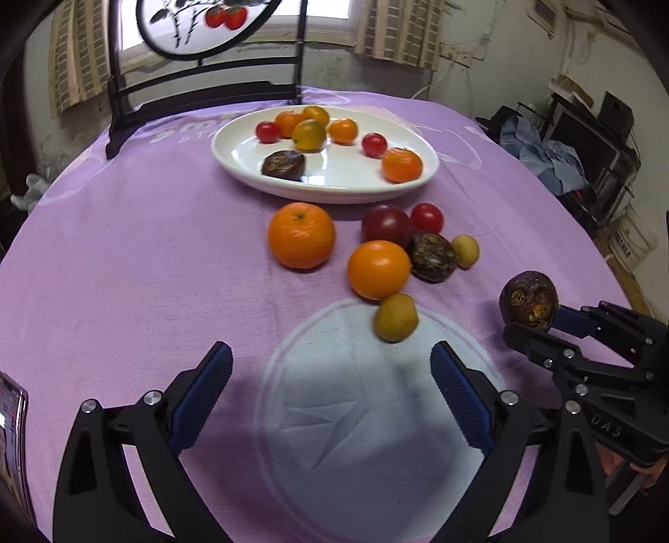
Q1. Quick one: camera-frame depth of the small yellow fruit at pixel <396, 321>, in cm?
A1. 13.6 centimeters

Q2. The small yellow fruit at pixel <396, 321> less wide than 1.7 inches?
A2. Yes

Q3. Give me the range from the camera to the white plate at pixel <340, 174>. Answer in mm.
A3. 251 millimeters

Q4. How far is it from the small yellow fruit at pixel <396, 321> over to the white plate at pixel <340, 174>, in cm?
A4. 17.5 centimeters

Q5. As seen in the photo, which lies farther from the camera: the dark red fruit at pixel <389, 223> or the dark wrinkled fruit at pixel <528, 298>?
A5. The dark red fruit

